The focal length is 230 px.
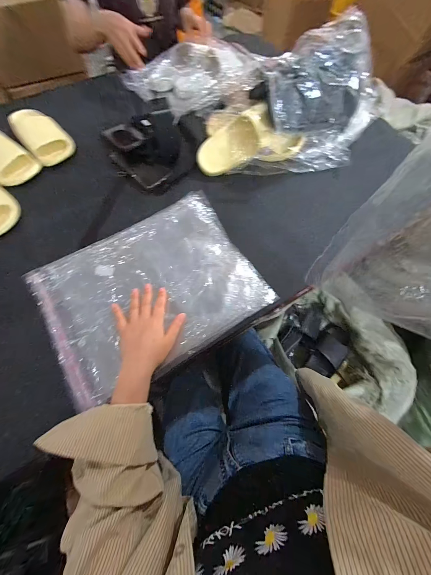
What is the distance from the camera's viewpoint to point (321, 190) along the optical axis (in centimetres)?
53.2

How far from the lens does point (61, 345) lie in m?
0.410

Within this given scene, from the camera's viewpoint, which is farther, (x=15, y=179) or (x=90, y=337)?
(x=15, y=179)

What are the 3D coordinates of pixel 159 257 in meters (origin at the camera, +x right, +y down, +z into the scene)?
(-0.119, -0.064, 0.479)

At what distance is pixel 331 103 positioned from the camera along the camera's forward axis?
509mm

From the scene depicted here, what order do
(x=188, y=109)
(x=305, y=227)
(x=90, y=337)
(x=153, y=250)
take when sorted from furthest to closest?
(x=188, y=109) > (x=305, y=227) > (x=153, y=250) > (x=90, y=337)

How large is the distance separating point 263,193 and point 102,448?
0.584 meters

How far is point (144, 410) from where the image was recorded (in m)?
0.359

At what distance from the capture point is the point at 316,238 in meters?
0.542

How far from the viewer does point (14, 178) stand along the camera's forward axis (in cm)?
57.7

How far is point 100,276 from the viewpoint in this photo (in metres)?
0.462

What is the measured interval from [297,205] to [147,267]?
1.226ft

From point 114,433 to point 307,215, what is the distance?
0.567 meters

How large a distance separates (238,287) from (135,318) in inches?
8.07

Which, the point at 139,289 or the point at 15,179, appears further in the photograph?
the point at 15,179

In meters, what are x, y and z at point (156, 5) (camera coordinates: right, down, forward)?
(-0.227, -1.083, 0.870)

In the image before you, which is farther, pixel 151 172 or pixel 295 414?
pixel 151 172

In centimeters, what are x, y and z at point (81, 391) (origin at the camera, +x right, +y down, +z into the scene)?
(-22.7, 17.6, 38.3)

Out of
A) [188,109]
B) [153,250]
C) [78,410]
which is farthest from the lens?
[188,109]

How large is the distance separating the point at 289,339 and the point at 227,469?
629 mm

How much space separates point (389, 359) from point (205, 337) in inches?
28.78

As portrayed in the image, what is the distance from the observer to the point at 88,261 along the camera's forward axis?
0.468 meters

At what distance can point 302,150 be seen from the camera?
0.586 meters
